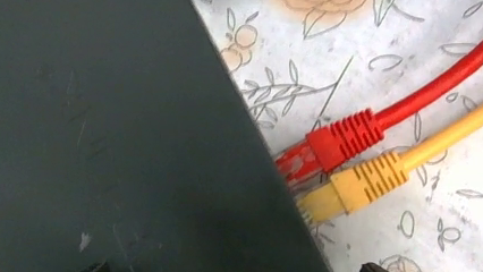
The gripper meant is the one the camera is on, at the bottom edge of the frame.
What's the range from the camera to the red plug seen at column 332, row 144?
158 mm
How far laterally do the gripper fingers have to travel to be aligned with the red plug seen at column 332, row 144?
right by 31 mm
